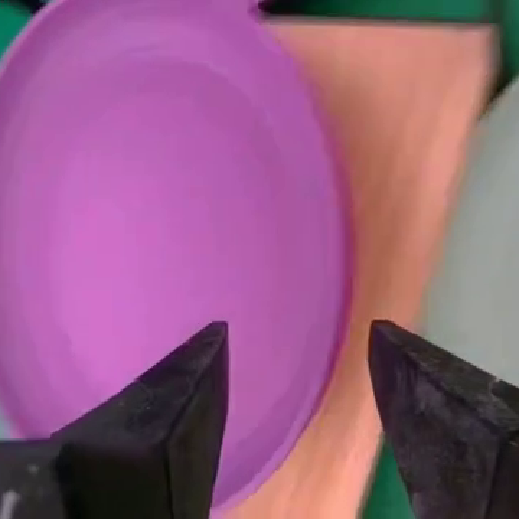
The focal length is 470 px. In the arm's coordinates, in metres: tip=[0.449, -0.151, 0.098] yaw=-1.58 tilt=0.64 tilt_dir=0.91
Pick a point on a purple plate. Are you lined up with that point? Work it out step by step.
Purple plate: pixel (157, 214)
Where the gripper would land if lowered straight down: (354, 330)
Gap right in the image ≈ -0.080 m
Gap up in the image ≈ 0.040 m
Image right, in the arm's axes = (cos(yaw), sin(yaw)) = (cos(-1.58), sin(-1.58)) = (-0.009, -1.000)
Image up, in the arm's axes = (-sin(yaw), cos(yaw)) = (1.000, -0.009)
Move = gap right * image right + gap up * image up = -0.080 * (-0.009, -1.000) + 0.040 * (1.000, -0.009) = (0.041, 0.080) m
Goal = tip + move = (0.449, -0.151) + (0.041, 0.080) = (0.490, -0.071) m
Distance to move = sqrt(0.041^2 + 0.080^2) = 0.090 m
Lined up (within 0.02 m)? 0.090 >= 0.02, so no
